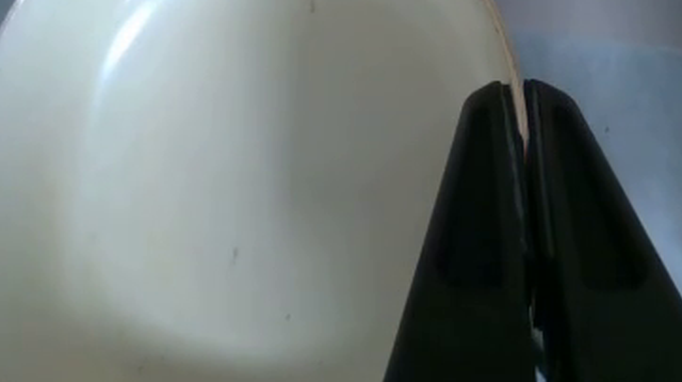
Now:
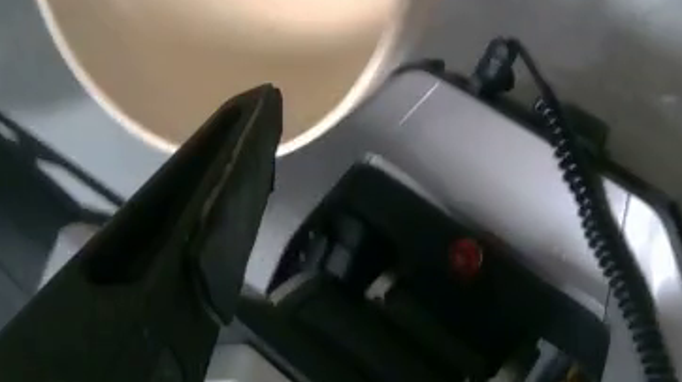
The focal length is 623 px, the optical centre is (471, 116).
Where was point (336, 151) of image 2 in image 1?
hidden
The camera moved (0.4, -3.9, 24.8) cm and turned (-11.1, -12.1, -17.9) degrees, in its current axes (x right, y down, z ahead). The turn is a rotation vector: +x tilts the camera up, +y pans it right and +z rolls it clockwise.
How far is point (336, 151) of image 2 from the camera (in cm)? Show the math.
Match in image 1: hidden, so can't triangulate
Depth by eye ≈ 57.3 cm
